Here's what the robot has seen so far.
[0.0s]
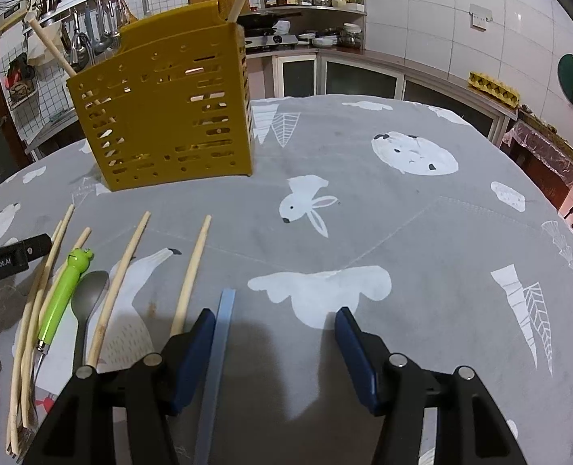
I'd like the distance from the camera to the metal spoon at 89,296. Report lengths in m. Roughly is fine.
approximately 0.12 m
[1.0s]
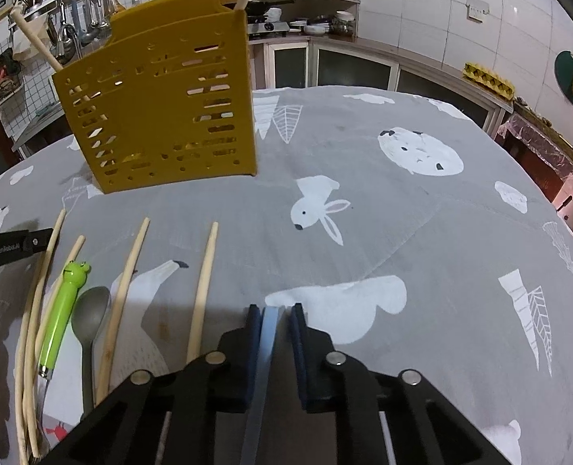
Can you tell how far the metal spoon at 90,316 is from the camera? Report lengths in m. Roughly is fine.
approximately 0.11 m
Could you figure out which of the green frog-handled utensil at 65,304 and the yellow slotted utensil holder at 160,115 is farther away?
the yellow slotted utensil holder
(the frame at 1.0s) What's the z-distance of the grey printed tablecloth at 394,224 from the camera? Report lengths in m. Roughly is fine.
approximately 0.16 m
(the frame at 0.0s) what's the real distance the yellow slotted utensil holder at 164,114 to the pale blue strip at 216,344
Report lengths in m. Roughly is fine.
approximately 0.17 m
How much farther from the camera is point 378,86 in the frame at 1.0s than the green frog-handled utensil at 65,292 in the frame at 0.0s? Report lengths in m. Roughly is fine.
0.92 m
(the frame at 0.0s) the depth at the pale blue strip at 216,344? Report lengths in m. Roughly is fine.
approximately 0.11 m
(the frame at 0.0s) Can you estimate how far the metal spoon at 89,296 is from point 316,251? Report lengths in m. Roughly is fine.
approximately 0.15 m
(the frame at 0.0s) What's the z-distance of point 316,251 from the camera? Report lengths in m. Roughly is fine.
approximately 0.15 m
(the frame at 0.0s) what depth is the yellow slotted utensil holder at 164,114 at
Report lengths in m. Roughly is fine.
approximately 0.16 m
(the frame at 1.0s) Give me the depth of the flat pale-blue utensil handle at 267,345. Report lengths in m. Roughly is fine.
approximately 0.11 m
